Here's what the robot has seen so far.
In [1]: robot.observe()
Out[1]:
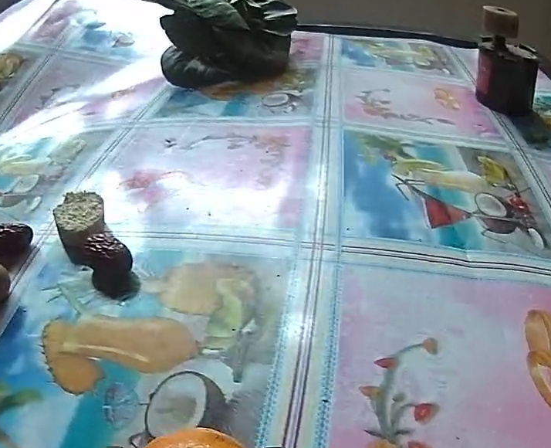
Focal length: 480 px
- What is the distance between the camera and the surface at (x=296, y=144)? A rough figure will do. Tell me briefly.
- I'd say 320 mm.
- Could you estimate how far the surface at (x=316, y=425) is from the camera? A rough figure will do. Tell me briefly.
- I'd say 154 mm.
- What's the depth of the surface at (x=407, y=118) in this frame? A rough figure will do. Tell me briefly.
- I'd estimate 364 mm.
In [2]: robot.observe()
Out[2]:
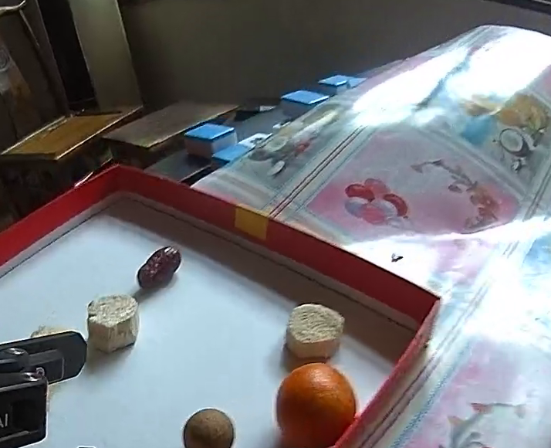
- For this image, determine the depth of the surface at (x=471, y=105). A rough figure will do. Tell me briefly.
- 406 mm from the camera.
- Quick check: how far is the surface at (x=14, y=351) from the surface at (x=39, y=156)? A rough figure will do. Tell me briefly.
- Somewhere around 1389 mm.
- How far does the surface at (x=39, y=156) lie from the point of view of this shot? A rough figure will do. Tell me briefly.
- About 1340 mm from the camera.
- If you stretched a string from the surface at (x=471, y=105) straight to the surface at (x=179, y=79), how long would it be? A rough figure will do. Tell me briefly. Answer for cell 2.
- Close to 1644 mm.
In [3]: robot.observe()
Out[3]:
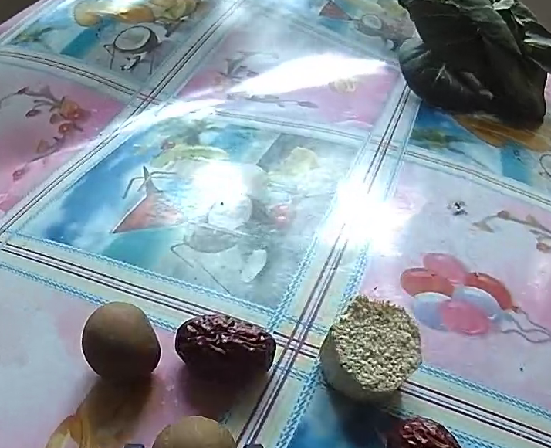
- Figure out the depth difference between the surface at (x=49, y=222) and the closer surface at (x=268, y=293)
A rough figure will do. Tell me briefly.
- Approximately 35 mm.
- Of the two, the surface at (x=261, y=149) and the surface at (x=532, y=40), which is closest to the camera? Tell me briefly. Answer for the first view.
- I'd say the surface at (x=261, y=149).
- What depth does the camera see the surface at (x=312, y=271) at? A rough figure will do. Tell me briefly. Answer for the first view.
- Roughly 219 mm from the viewpoint.
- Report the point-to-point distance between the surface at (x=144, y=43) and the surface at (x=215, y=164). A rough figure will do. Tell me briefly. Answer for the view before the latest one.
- 1724 mm
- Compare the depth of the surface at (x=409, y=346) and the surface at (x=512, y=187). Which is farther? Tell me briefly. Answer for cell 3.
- The surface at (x=512, y=187) is deeper.
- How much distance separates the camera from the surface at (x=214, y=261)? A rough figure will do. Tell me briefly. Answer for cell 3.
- 182 mm from the camera.
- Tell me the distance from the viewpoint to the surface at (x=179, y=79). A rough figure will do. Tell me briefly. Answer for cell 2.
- Maybe 1878 mm.
